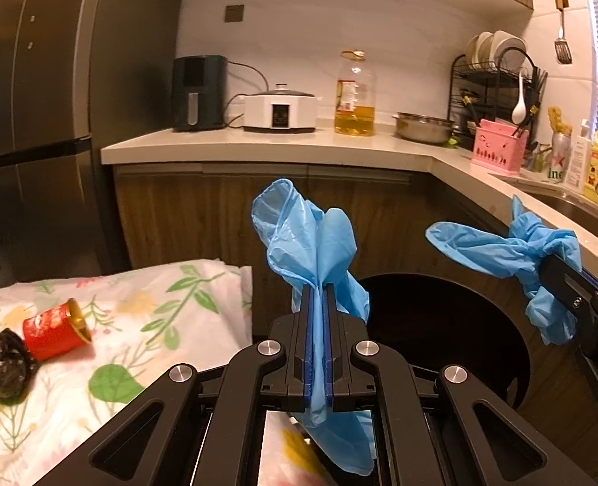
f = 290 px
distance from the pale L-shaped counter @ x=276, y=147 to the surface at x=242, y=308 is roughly 44 cm
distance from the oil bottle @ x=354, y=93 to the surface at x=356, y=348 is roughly 106 cm
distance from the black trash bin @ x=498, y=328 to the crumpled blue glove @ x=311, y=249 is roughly 28 cm
